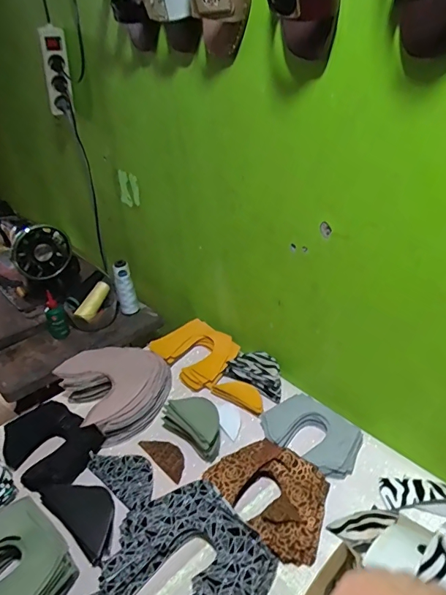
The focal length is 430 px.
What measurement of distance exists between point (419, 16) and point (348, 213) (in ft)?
0.765

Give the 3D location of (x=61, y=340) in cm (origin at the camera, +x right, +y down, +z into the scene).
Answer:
(-38.3, 10.2, 103.2)

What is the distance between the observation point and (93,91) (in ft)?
3.023

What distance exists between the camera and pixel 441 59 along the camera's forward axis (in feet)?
1.412

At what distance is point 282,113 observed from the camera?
0.607m

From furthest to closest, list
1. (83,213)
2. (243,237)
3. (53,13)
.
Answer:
1. (83,213)
2. (53,13)
3. (243,237)

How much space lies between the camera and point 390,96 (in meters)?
0.486

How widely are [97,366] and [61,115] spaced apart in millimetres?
635

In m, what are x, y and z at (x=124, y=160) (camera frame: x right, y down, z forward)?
(-0.227, -0.316, 1.002)

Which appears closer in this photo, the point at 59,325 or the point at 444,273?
the point at 444,273

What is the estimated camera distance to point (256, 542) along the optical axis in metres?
0.558

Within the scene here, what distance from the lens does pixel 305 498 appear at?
612mm

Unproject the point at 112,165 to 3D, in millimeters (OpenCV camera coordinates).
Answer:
(-260, -310, 1020)

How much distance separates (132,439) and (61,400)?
0.562 feet

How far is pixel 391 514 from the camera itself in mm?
607

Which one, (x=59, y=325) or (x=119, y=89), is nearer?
(x=119, y=89)

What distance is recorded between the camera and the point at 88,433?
0.738 meters

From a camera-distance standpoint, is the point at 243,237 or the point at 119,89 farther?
the point at 119,89

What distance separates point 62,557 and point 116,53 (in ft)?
2.746

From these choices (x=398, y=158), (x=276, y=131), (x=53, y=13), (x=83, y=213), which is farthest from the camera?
(x=83, y=213)

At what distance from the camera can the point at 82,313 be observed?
40.80 inches

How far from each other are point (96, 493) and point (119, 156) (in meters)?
0.717

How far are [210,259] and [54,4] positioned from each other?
1.961 feet
